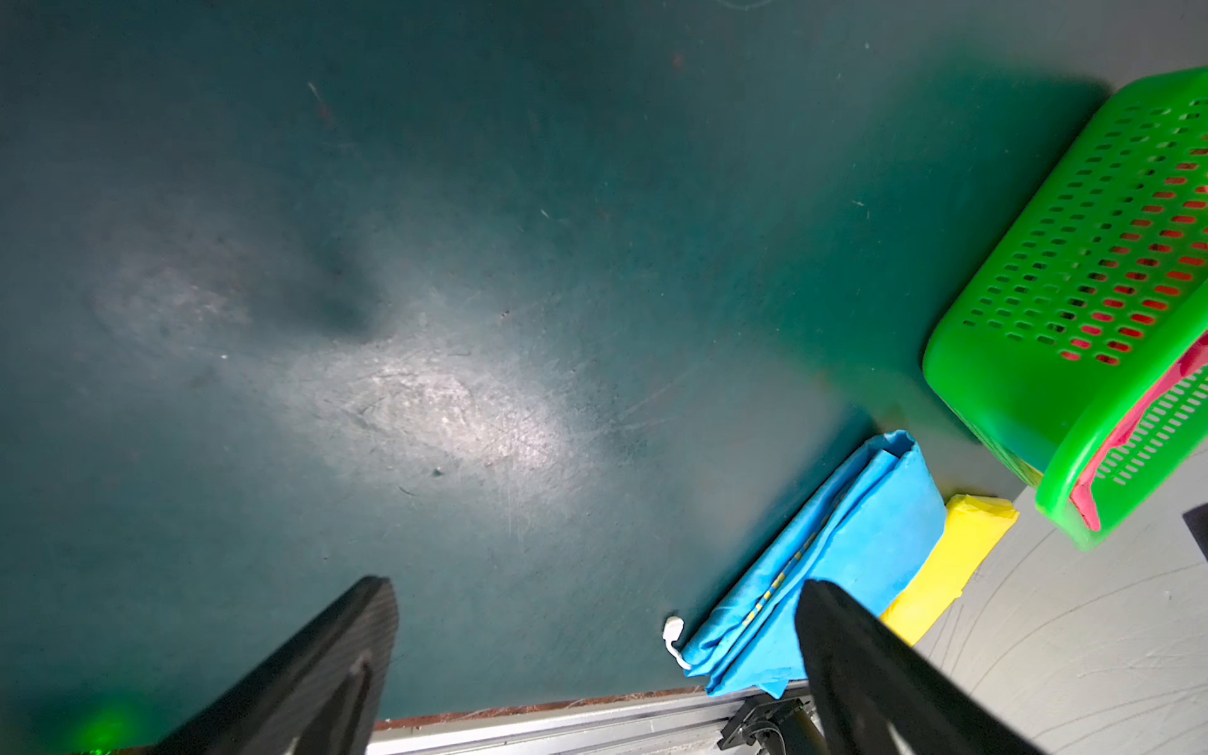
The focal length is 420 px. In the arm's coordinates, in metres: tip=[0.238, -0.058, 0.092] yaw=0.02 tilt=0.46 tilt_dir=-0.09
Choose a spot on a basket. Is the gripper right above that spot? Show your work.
Basket: pixel (1076, 321)
Going straight down, the gripper lands at: (500, 406)
Offset right in the image ≈ 0.276 m
Offset up in the image ≈ 0.003 m
Image right, in the arm's axes = (cos(yaw), sin(yaw)) = (cos(0.02), sin(0.02)) = (1.000, 0.020)
Image up, in the arm's axes = (-sin(yaw), cos(yaw)) = (-0.020, 1.000)
Move = offset right × image right + offset up × image up = 0.276 × (1.000, 0.020) + 0.003 × (-0.020, 1.000) = (0.276, 0.009) m
Target = tip + move = (0.238, -0.058) + (0.276, 0.009) = (0.514, -0.049) m
Distance to move = √(0.276² + 0.009²) = 0.276 m
Lined up (within 0.02 m)? 0.276 ≥ 0.02, so no
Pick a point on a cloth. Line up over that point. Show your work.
Cloth: pixel (862, 536)
Going straight down, the gripper lands at: (500, 406)
Offset right in the image ≈ 0.247 m
Offset up in the image ≈ -0.170 m
Image right, in the arm's axes = (cos(yaw), sin(yaw)) = (cos(0.02), sin(0.02)) = (1.000, 0.020)
Image up, in the arm's axes = (-sin(yaw), cos(yaw)) = (-0.020, 1.000)
Move = offset right × image right + offset up × image up = 0.247 × (1.000, 0.020) + (-0.170) × (-0.020, 1.000) = (0.250, -0.165) m
Target = tip + move = (0.238, -0.058) + (0.250, -0.165) = (0.488, -0.223) m
Distance to move = √(0.250² + (-0.165)²) = 0.300 m
Lined up already (within 0.02 m)? 0.300 ≥ 0.02, so no
